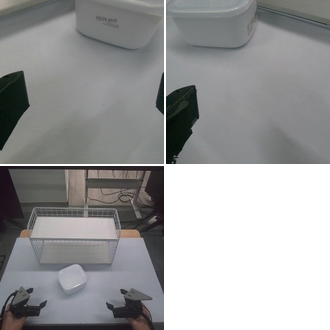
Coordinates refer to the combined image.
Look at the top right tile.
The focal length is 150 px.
Prompt: Camera distance of the container at <213, 23>? Use centimetres. Round it.
Response: about 21 cm

Prompt: So how far away from us is point <309, 7> in this picture? Use centimetres. Round it.
Response: about 27 cm

Prompt: Judge whether point <298, 112> lies more than 9 cm away from the camera. Reply YES or NO.
Response: YES

Prompt: Need the farther of point <186, 53> and point <211, 134> from the camera.
Response: point <186, 53>

